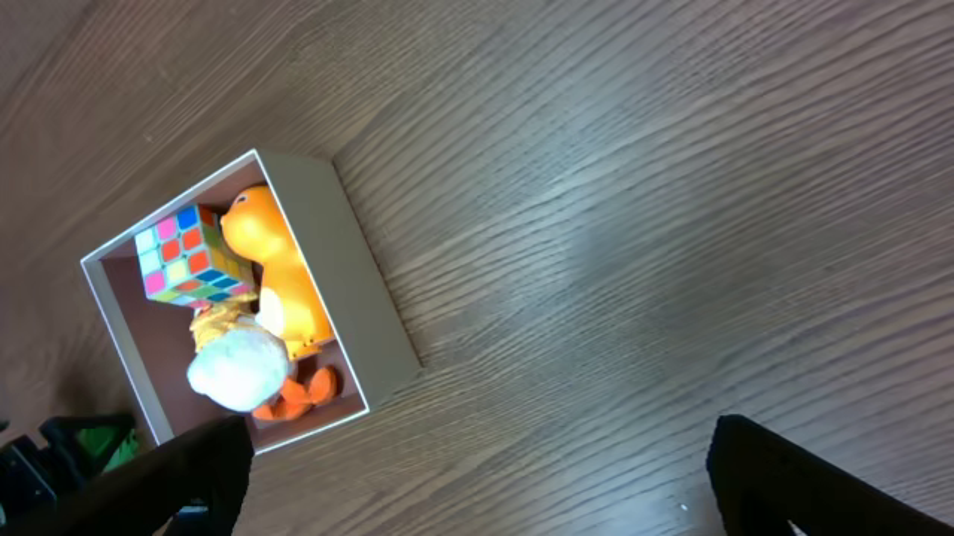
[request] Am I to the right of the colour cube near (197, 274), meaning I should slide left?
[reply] yep
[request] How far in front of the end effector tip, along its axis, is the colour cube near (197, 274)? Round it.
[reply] 0.25 m
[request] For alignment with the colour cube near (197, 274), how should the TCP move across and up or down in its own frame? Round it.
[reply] 0.21 m left, then 0.08 m down
